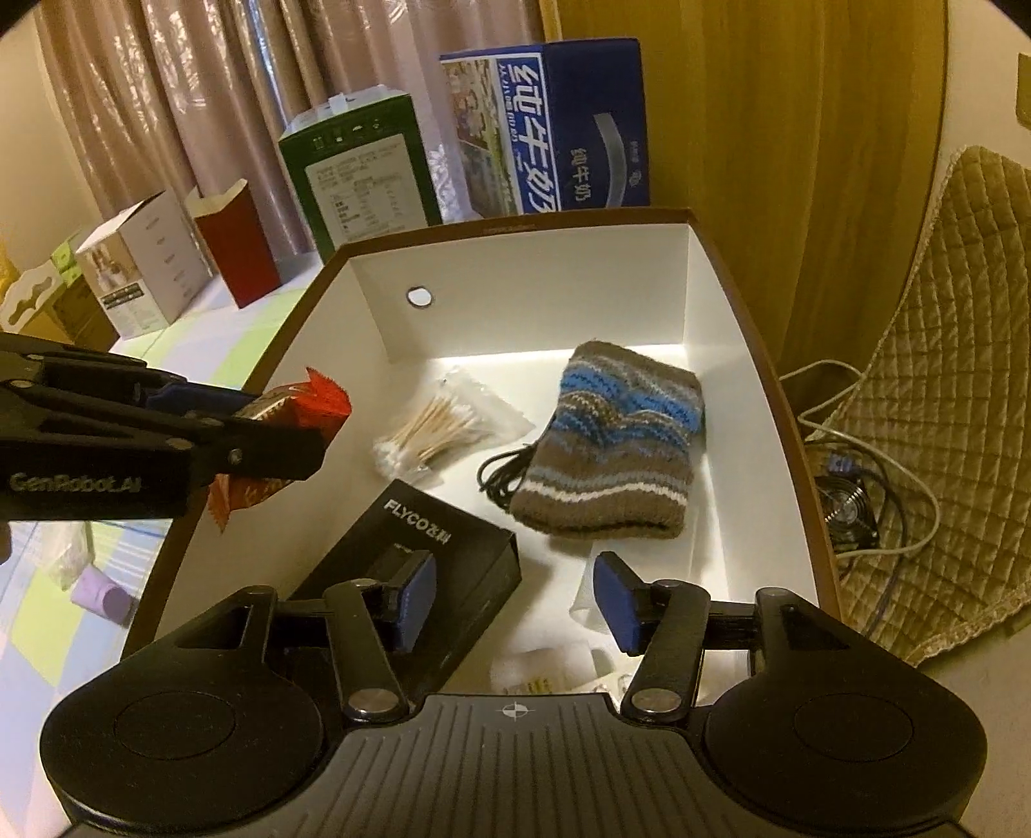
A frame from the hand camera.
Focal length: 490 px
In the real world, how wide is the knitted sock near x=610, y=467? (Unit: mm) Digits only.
81
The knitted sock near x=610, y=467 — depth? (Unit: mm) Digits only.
239
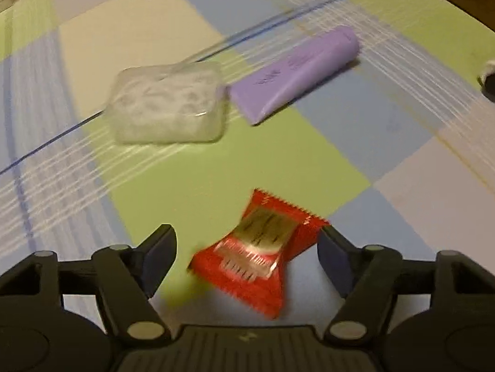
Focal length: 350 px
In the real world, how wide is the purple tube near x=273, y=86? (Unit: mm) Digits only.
33
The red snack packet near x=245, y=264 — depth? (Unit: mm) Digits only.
155
